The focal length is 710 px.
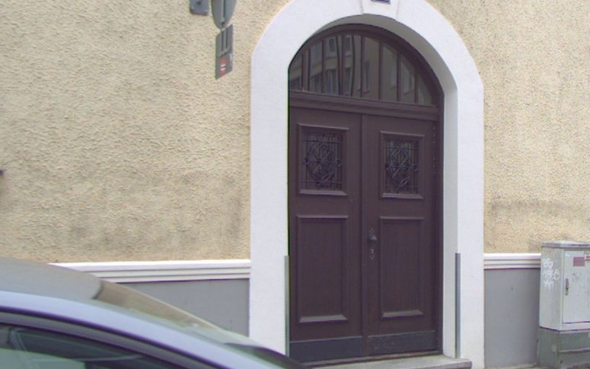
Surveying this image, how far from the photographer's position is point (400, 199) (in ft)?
21.4

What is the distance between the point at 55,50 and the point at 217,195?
1.49m

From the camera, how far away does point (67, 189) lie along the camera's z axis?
514 centimetres

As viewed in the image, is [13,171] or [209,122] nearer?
[13,171]

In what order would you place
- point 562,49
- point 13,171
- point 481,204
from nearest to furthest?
point 13,171 → point 481,204 → point 562,49

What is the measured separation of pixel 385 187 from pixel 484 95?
131 centimetres

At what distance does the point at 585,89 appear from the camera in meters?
7.26

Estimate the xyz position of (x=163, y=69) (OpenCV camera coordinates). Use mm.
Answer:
(-959, -811, 5437)

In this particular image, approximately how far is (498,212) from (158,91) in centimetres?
338

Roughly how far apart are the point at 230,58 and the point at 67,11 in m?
1.20

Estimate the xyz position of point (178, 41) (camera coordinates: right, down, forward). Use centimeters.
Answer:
(-86, -103, 551)

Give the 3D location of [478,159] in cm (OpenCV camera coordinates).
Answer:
(175, -24, 659)

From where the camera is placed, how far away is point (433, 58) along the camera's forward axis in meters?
6.55

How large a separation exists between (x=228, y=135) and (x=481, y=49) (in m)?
2.69

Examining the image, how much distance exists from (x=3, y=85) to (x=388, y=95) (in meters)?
4.28

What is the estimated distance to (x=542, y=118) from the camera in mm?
7024

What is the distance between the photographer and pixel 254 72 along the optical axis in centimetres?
571

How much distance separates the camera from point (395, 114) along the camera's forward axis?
6.58 m

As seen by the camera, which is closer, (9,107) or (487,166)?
(9,107)

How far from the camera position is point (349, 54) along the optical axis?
29.5 feet

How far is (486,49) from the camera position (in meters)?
6.74

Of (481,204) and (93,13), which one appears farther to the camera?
(481,204)

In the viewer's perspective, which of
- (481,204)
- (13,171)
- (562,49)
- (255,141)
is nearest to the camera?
(13,171)
